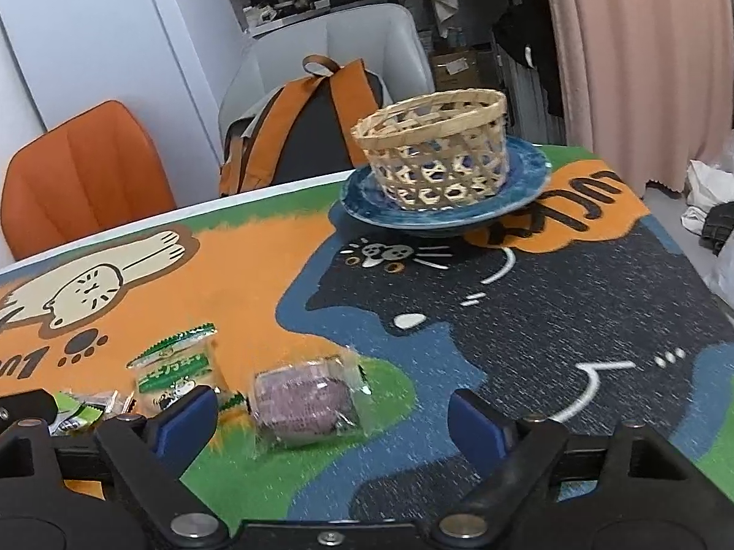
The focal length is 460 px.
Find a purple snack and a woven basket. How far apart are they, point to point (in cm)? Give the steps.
Purple snack: at (308, 395), depth ~ 20.2 cm
Woven basket: at (437, 149), depth ~ 26.7 cm
Gap across the image ~ 15.2 cm
Depth gap = 26.7 - 20.2 = 6.5 cm
Straight-line distance = sqrt(gap across the image**2 + depth gap**2) = sqrt(15.2**2 + 6.5**2) = 16.5 cm
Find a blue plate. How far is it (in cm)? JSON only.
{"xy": [526, 171], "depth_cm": 29.7}
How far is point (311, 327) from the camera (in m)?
0.275
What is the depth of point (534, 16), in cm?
126.1
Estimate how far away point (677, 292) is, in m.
0.201
